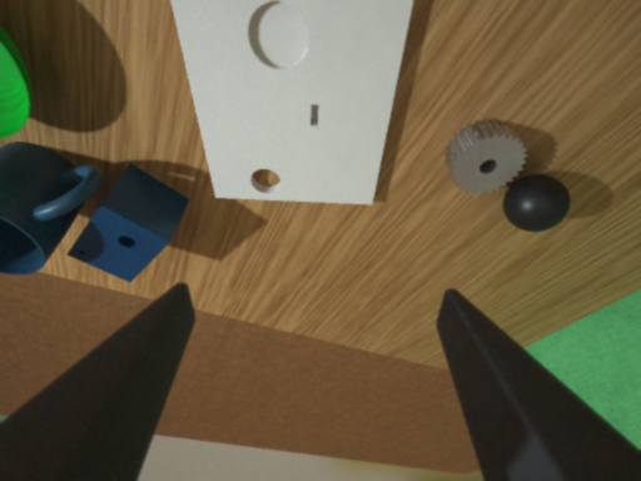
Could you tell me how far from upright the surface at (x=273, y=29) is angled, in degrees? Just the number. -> 90
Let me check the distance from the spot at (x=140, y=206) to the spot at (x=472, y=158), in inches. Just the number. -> 9.2
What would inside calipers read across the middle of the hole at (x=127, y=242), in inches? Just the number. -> 0.5
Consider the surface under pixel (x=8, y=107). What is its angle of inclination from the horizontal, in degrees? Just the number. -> 51
